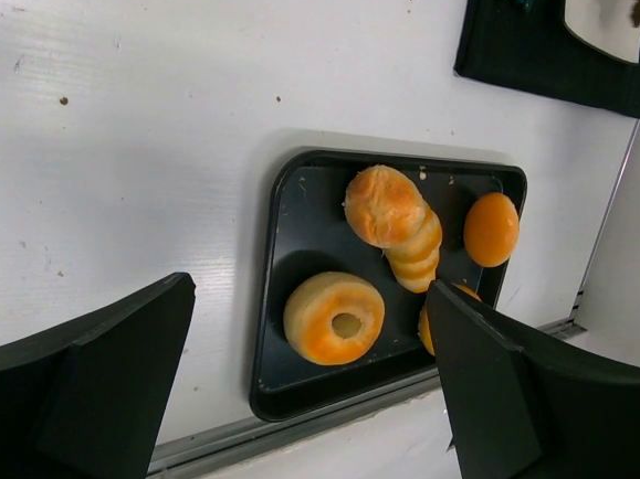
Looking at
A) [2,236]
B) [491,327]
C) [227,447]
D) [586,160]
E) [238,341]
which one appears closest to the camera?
[491,327]

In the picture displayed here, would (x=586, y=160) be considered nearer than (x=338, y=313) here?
No

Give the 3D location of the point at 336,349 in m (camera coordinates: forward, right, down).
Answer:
(0.372, 0.014, 0.094)

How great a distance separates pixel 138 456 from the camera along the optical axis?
0.349ft

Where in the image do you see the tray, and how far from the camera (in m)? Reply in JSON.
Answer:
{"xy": [275, 299], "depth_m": 0.363}

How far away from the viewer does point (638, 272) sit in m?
0.74

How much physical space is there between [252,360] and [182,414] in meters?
0.07

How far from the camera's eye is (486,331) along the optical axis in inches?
3.92

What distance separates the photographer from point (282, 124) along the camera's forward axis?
31.6 cm

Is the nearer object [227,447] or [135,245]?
[135,245]

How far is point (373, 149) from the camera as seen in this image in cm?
37.5

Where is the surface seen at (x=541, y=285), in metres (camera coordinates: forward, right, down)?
(0.663, 0.341, 0.071)

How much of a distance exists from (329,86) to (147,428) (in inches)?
10.97

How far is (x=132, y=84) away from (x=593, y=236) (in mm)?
744

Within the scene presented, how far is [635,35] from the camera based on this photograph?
538 millimetres

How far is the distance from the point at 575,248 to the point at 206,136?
64.3 centimetres

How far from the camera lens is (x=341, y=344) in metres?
0.37

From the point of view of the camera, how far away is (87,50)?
23.4cm
